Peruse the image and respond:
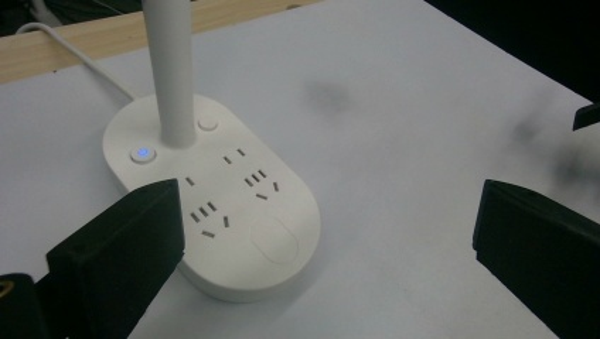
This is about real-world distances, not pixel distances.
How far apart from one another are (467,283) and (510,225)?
0.21m

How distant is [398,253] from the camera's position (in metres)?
0.25

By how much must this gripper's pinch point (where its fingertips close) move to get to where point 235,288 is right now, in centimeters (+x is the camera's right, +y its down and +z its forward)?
(-4.6, 6.0, 6.0)

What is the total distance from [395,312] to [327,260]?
61 millimetres

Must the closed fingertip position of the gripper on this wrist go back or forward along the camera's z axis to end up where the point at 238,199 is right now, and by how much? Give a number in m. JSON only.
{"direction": "forward", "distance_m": 0.093}

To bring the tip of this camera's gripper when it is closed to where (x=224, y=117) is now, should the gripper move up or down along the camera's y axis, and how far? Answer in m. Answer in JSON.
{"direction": "up", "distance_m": 0.049}

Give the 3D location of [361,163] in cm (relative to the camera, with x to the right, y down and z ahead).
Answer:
(6.0, -0.7, 30.0)

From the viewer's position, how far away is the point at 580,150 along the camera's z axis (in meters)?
0.41

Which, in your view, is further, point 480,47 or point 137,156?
point 480,47

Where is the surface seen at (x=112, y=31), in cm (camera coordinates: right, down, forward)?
(-21.7, -16.0, 35.3)

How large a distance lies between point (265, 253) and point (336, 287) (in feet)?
0.22

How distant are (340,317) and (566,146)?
402mm

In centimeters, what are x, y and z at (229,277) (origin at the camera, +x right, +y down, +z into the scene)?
(-4.0, 6.2, 17.6)

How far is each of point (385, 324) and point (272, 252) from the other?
101 millimetres

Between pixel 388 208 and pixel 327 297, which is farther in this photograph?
pixel 388 208

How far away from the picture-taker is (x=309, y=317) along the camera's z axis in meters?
0.21

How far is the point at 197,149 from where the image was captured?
22.2 cm

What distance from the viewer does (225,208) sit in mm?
200

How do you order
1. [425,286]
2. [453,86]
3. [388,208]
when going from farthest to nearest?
[453,86]
[388,208]
[425,286]

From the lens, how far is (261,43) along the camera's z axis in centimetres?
37.2

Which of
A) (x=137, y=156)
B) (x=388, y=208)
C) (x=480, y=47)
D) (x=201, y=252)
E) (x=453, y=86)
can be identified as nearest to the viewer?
(x=201, y=252)

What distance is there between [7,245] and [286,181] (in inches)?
6.98

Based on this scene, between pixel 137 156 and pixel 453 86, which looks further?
pixel 453 86

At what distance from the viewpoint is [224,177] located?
0.701ft

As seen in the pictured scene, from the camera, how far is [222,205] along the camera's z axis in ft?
0.66

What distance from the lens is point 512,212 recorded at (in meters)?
0.08

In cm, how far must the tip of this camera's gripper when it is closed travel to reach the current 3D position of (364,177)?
18.4
